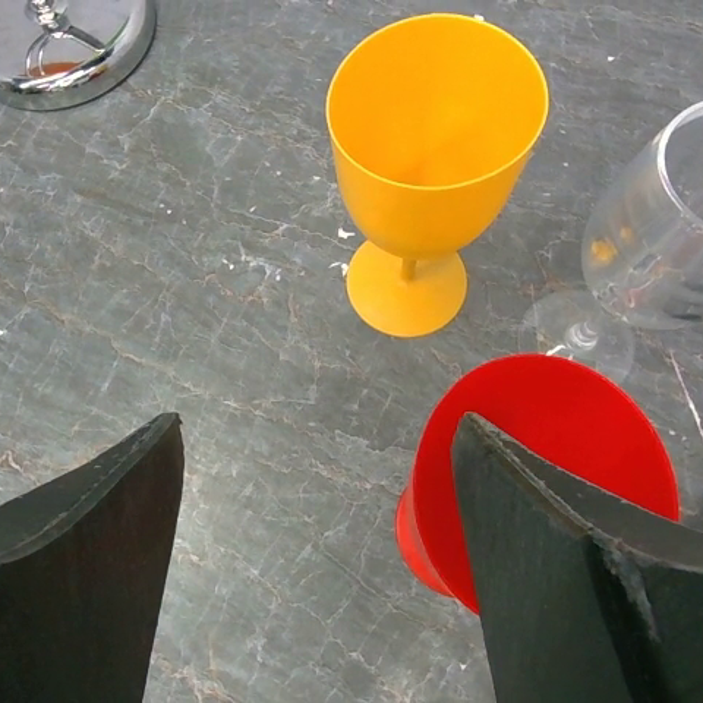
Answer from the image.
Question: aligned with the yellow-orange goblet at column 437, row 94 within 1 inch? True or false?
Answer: False

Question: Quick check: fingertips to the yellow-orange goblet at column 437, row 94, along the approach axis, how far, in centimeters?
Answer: 19.1 centimeters

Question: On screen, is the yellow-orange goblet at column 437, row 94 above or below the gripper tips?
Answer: Above

